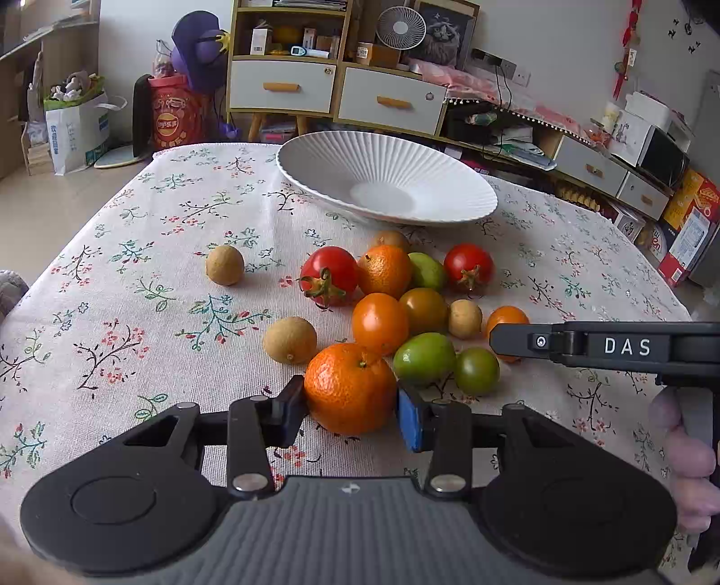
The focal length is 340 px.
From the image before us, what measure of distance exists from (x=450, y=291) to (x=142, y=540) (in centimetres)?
23.1

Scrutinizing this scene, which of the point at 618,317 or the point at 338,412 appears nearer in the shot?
the point at 338,412

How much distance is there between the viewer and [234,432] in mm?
81

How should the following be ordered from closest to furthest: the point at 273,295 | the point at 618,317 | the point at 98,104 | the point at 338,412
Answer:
the point at 338,412 < the point at 273,295 < the point at 618,317 < the point at 98,104

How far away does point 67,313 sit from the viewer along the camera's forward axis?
16.6 cm

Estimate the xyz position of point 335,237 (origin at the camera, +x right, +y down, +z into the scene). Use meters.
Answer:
(-0.012, -0.057, 0.265)

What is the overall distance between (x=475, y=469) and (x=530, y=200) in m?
0.422

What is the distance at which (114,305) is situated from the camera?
18.0cm

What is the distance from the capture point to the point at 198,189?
0.296 metres

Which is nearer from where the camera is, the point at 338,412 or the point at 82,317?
the point at 338,412

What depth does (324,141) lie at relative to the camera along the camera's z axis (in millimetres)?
329

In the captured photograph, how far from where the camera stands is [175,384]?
0.503ft

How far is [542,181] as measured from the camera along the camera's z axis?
3.901 feet

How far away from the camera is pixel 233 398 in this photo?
0.506 ft

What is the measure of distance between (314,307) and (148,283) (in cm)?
11.8

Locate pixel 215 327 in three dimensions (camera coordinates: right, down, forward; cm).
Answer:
(-7.8, 1.1, 18.4)

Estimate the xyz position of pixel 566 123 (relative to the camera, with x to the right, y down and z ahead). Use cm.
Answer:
(89.2, -76.4, 101.4)

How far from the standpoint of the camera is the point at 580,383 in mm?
194

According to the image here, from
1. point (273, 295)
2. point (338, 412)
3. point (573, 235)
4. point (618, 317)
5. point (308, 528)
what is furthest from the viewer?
point (573, 235)

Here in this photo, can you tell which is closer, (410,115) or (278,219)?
(278,219)

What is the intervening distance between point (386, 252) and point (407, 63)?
4.028 ft

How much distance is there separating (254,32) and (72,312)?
3.672 ft

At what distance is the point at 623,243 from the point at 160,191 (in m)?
0.657
